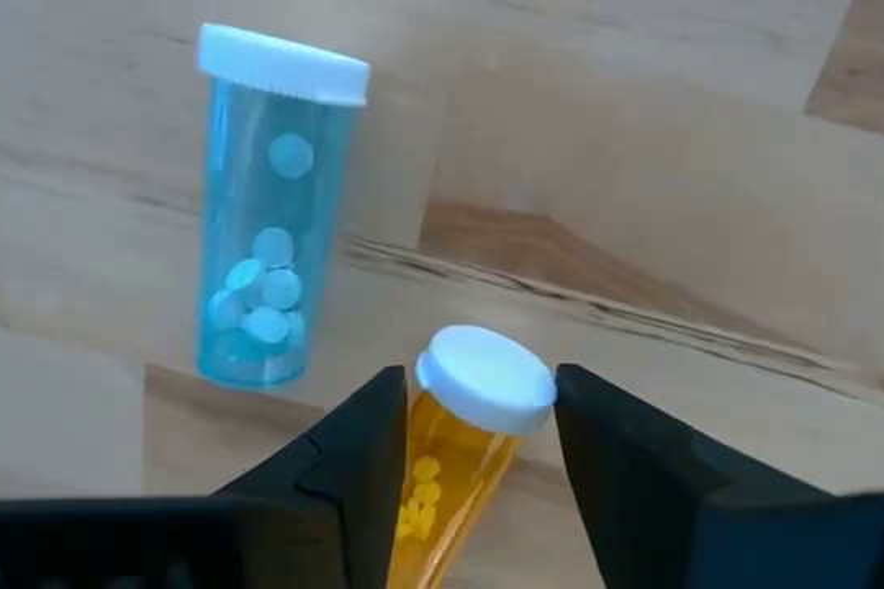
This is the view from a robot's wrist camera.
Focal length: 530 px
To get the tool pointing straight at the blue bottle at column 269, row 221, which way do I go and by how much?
left by 4.3 centimetres / up by 3.3 centimetres
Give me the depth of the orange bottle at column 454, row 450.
~11.0 centimetres
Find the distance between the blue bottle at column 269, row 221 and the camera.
~10.2 centimetres
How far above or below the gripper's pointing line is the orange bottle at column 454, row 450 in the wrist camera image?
down by 1.3 centimetres
